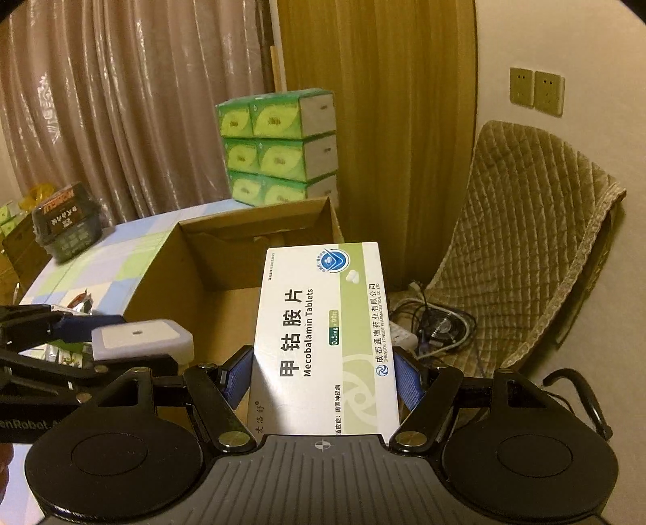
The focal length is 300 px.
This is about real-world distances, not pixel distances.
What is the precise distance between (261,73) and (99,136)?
89.2cm

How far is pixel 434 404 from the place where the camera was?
2.82 inches

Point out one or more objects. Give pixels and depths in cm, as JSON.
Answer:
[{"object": "night light", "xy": [139, 337], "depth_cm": 15.1}, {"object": "quilted chair", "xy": [525, 250], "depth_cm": 51.3}, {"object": "dark basket", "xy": [66, 226], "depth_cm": 55.5}]

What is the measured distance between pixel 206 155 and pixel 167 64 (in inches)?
22.01

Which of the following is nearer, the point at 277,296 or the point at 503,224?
the point at 277,296

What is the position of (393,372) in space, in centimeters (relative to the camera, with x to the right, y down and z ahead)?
(3.1, 4.0, 12.3)

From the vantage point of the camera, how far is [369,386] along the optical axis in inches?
4.74

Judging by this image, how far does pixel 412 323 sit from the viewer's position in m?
0.78

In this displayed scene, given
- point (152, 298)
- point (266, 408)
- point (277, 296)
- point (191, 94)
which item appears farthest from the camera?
point (191, 94)

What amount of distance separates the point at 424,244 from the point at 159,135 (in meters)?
1.35

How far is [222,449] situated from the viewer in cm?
5.4

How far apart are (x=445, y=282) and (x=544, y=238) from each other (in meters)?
0.41

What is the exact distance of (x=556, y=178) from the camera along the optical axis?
398mm

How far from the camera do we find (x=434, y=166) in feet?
2.46

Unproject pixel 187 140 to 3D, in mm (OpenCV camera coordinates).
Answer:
(-693, -722, 1347)

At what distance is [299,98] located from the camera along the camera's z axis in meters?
0.43

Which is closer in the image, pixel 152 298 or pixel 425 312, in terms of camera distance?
pixel 152 298

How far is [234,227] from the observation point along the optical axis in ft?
1.26
